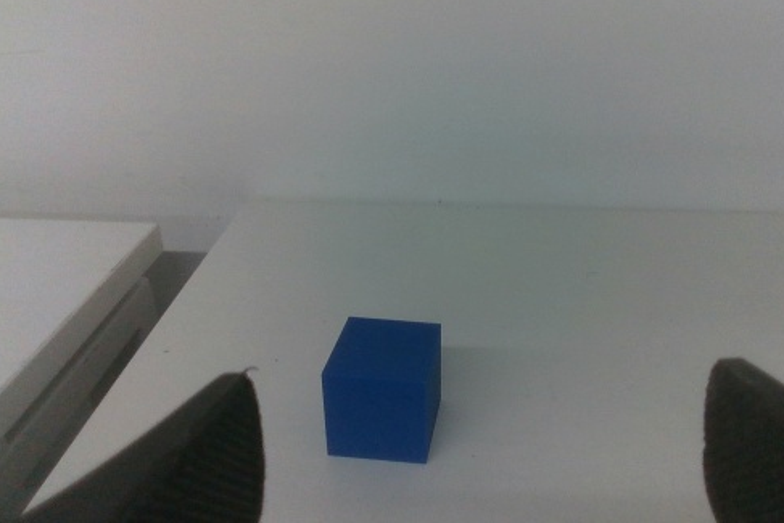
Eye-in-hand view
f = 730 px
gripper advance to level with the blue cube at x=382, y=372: 0.196 m
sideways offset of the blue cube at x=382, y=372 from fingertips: 0.041 m to the left
